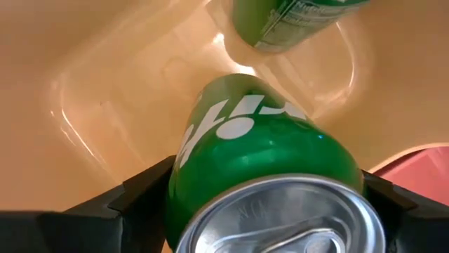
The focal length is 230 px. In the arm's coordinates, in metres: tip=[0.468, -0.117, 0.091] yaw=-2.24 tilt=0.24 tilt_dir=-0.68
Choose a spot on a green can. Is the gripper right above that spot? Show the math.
Green can: at (251, 140)
Where the gripper would land: (250, 166)
Gap right in the picture ≈ -0.003 m
Gap up in the picture ≈ 0.018 m
Picture right, in the arm's axes = (cos(yaw), sin(yaw)) = (cos(-2.24), sin(-2.24)) = (-0.620, -0.784)
Picture up, in the arm's axes = (-sin(yaw), cos(yaw)) = (0.784, -0.620)
Move = gap right * picture right + gap up * picture up = -0.003 * (-0.620, -0.784) + 0.018 * (0.784, -0.620) = (0.016, -0.009) m
Target = tip + move = (0.468, -0.117) + (0.016, -0.009) = (0.484, -0.126) m
Distance to move = sqrt(0.016^2 + (-0.009)^2) = 0.018 m
Lined up (within 0.02 m)? 0.018 < 0.02, so yes
